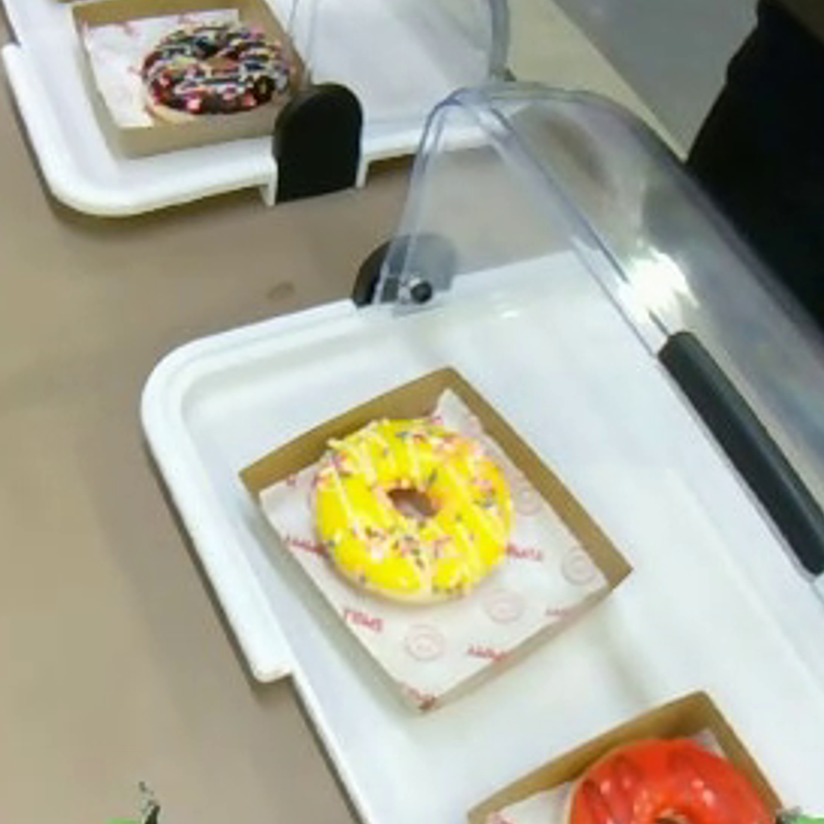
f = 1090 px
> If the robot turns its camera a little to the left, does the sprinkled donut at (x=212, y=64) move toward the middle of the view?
Yes.
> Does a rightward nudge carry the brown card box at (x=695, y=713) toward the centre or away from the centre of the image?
Away from the centre.
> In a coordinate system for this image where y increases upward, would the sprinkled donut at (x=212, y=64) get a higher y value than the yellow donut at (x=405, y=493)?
Yes.
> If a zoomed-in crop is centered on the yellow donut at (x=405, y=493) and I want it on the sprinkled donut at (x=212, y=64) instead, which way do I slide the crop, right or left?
Left.
